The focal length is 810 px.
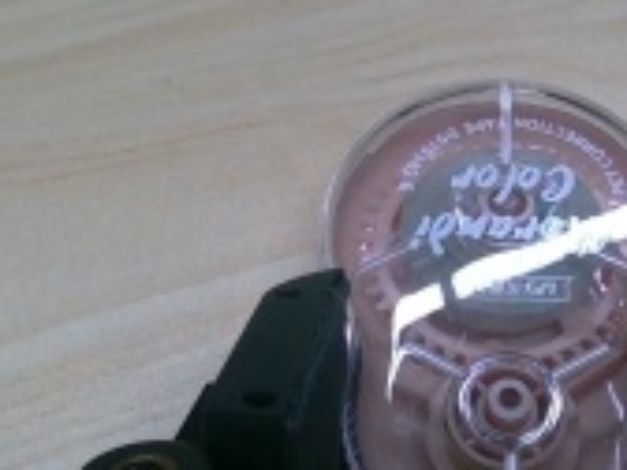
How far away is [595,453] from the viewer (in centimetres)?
8.4

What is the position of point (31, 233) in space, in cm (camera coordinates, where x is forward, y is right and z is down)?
(13.6, -4.4, 0.0)

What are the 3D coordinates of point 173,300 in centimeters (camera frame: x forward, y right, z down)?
(12.5, -2.0, 1.0)

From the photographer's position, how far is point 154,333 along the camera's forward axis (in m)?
0.122

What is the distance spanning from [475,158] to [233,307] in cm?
4.2

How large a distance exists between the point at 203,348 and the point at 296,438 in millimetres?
51

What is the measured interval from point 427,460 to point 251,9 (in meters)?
0.104

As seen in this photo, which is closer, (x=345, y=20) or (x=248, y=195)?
(x=248, y=195)

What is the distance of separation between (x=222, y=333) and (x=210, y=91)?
0.050 meters

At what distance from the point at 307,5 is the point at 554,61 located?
4.9 cm

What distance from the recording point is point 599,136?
4.41 inches

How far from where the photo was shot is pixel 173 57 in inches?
6.17

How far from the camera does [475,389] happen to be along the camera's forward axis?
0.088 meters

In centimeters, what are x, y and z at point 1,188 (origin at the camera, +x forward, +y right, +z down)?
(14.3, -5.0, -0.7)

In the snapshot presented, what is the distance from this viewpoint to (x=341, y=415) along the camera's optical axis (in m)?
0.088

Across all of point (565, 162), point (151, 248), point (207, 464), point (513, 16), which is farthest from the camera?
point (513, 16)

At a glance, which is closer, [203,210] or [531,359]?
[531,359]

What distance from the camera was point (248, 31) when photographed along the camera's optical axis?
159 mm

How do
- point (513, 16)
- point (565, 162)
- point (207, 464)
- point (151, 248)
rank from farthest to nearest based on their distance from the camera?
point (513, 16) → point (151, 248) → point (565, 162) → point (207, 464)

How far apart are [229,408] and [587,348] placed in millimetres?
44

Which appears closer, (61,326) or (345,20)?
(61,326)

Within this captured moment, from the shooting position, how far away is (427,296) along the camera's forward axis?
0.098 m

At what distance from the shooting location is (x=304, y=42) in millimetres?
155
